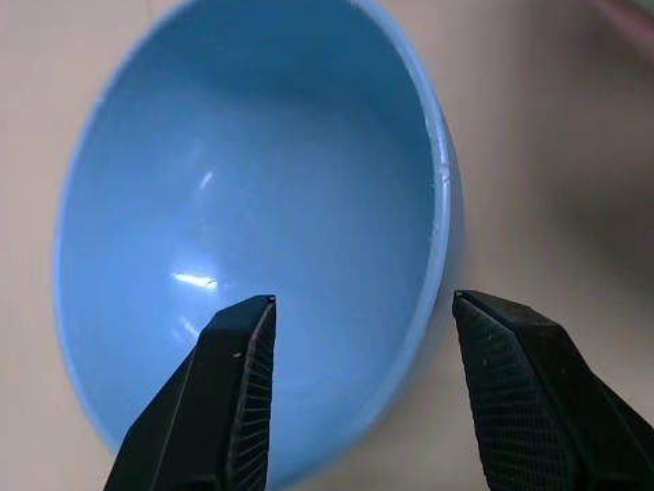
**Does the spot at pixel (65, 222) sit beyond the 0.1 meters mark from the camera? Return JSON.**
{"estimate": true}

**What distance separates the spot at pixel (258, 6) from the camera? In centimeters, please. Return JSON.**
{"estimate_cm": 14.6}

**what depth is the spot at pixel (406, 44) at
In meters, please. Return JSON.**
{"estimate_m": 0.112}

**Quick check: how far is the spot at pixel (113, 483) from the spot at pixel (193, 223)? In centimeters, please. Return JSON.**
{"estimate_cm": 14.9}

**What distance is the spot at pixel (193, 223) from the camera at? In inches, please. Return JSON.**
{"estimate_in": 8.0}

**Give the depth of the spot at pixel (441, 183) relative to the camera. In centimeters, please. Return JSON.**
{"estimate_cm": 10.1}

